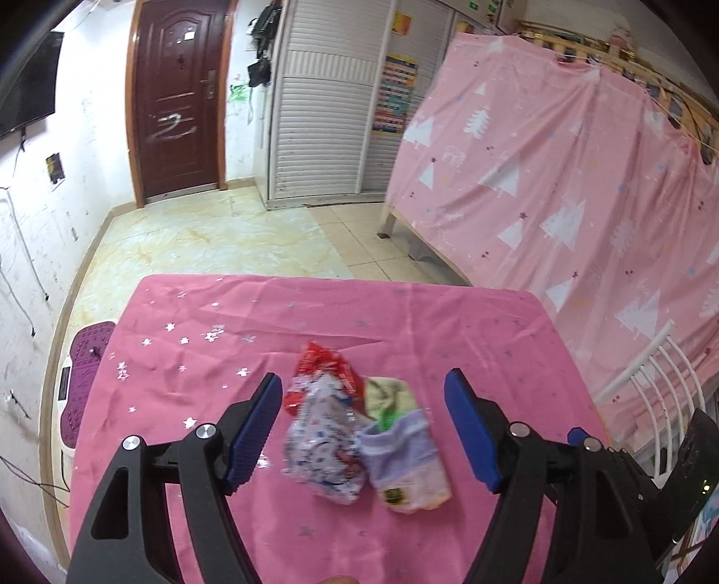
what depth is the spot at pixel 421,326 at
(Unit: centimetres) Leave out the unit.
30.5
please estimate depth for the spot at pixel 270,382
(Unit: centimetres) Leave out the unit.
10.1
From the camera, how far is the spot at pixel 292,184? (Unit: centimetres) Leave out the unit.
191.7
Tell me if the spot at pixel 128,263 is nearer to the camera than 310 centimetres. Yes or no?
yes
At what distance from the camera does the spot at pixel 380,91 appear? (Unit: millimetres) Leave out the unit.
1643
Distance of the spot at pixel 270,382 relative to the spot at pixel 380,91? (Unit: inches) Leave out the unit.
89.9
